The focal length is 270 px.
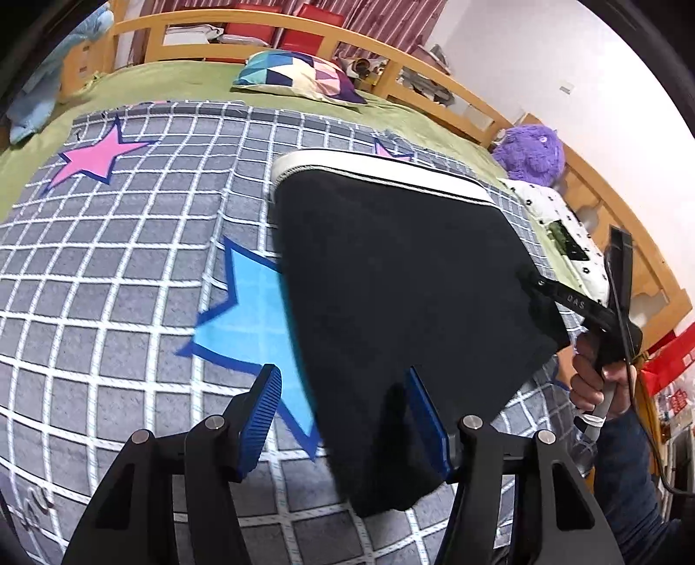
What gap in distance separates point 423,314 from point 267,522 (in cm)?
16.0

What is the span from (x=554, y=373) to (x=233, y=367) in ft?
1.275

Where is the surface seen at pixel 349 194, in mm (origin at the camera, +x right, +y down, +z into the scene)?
(5, -87, 206)

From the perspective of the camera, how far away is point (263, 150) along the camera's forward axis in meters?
0.313

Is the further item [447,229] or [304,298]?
[447,229]

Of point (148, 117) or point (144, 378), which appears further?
point (148, 117)

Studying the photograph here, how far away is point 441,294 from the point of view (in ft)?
0.612

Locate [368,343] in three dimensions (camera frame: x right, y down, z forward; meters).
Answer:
(0.014, 0.024, 0.150)

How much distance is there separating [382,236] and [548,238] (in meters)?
0.886

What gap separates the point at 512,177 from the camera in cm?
101.3

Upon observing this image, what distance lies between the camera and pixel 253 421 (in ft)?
0.258

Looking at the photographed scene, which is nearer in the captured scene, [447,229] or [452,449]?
[452,449]

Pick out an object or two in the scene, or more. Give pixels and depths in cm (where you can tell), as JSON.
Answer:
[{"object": "white spotted cushion", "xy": [560, 226], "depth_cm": 71.8}, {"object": "purple plush toy", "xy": [529, 154], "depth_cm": 89.2}, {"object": "green sheet", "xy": [173, 80]}, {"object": "wooden bed rail", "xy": [478, 104], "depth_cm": 89.2}, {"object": "white waistband", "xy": [382, 167], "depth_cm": 24.2}, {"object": "patterned pillow", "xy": [300, 75], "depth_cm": 50.3}]

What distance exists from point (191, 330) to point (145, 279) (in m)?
0.059

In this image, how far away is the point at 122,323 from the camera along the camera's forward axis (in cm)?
13.4

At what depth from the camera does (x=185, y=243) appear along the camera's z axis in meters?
0.190

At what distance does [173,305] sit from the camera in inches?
6.24

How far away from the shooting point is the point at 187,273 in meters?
0.177
